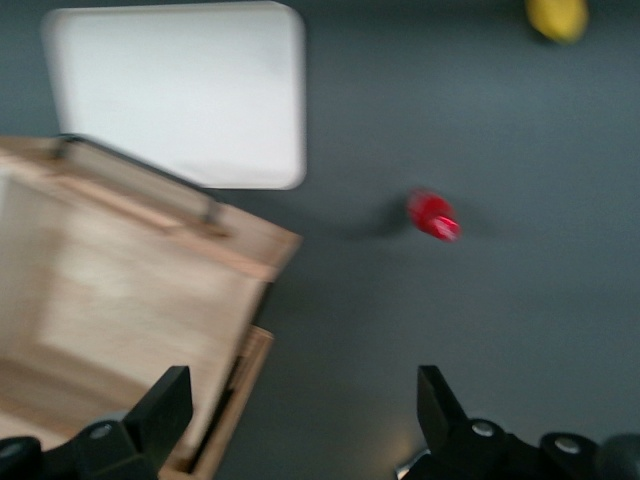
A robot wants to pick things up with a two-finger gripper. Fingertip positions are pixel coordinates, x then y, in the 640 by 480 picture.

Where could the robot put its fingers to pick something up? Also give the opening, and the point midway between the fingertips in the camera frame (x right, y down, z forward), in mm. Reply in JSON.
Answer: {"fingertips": [[420, 235], [453, 206]], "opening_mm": 53, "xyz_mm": [138, -24, 474]}

